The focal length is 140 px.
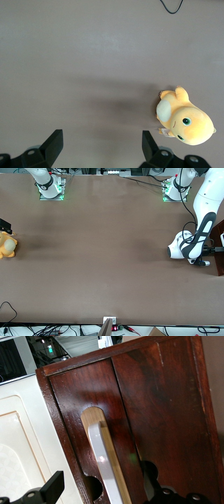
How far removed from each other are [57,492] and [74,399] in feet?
0.35

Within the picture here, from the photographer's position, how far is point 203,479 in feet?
0.64

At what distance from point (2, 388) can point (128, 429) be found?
16.9cm

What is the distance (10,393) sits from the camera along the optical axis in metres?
0.17

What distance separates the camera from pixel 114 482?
0.16 metres

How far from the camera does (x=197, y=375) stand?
0.565 feet

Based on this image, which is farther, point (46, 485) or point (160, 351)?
point (160, 351)

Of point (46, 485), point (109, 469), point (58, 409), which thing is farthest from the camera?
point (58, 409)

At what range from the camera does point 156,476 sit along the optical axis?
19.1cm

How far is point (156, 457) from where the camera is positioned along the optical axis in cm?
18.7

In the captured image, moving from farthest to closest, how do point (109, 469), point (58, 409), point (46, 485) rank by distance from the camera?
point (58, 409) → point (109, 469) → point (46, 485)

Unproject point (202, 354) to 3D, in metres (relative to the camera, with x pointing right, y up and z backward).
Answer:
(0.111, 0.084, -0.168)

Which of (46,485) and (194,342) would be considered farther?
(194,342)

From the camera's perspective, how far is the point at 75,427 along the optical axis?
18.0 centimetres

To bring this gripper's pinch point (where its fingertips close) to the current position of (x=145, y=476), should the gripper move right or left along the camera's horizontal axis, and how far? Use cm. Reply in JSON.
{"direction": "right", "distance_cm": 4.5}

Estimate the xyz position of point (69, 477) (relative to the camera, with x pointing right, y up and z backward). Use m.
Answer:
(-0.061, -0.078, -0.192)

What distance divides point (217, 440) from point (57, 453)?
222mm

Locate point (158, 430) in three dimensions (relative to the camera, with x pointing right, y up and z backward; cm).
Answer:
(6.0, -1.1, -18.1)

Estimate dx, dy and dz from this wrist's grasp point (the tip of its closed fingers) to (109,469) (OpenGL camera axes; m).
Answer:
(0.008, -0.002, 0.009)

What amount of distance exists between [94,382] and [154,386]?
0.252 feet

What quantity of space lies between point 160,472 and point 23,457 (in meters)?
0.19

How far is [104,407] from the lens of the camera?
17.6 cm

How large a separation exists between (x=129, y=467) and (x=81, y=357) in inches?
6.17

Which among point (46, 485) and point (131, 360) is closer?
point (46, 485)

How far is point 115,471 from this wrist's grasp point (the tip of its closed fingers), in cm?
3.1

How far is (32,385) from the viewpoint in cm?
17.1

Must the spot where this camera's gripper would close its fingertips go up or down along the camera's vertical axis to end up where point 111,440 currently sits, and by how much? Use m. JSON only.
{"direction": "up", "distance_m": 0.028}
